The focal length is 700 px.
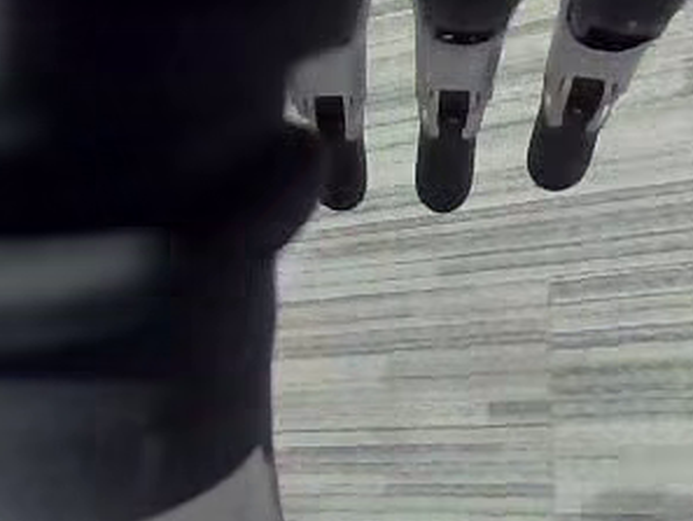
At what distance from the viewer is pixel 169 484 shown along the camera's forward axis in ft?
0.200

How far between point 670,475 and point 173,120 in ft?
1.957

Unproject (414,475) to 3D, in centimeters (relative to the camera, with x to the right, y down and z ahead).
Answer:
(6.4, 20.2, 64.1)

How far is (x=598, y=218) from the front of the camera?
648 mm

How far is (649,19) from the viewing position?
0.368 ft

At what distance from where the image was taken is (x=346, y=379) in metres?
0.710

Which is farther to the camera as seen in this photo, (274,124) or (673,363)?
(673,363)

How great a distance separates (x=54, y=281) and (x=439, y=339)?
25.32 inches

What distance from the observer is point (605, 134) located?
0.675 m

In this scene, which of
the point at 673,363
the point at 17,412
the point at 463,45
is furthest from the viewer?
the point at 673,363

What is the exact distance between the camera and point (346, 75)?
0.146 metres

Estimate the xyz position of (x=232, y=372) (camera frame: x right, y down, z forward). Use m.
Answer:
(-0.010, 0.010, 0.063)

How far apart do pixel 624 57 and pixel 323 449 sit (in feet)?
2.000

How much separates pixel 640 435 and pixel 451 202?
1.514 ft

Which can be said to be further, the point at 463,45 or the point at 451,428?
the point at 451,428

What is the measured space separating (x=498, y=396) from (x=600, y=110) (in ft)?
1.675

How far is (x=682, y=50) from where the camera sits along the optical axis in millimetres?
668

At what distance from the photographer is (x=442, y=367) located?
668mm

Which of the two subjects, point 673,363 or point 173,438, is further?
point 673,363

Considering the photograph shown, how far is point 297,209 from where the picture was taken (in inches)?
2.52

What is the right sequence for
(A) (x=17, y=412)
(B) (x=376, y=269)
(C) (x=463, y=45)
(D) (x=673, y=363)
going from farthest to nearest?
1. (B) (x=376, y=269)
2. (D) (x=673, y=363)
3. (C) (x=463, y=45)
4. (A) (x=17, y=412)

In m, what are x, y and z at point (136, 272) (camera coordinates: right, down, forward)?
(-0.015, 0.001, 0.051)

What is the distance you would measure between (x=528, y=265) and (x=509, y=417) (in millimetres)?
145
